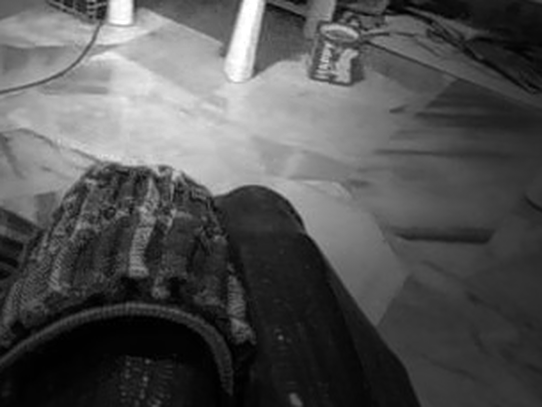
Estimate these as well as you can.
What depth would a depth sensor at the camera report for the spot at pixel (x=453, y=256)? Approximately 1.43m
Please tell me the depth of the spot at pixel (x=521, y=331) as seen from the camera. Approximately 1.30m
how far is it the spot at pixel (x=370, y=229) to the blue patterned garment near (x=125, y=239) Approximately 1.39m
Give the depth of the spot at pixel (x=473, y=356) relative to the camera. Approximately 1.23m
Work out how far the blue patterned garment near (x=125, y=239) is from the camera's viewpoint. Approximately 0.07m
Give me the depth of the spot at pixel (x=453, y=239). Approximately 1.47m
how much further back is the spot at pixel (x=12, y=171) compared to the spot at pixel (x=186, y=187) Approximately 1.26m
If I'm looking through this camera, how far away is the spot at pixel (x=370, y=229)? Approximately 1.44m
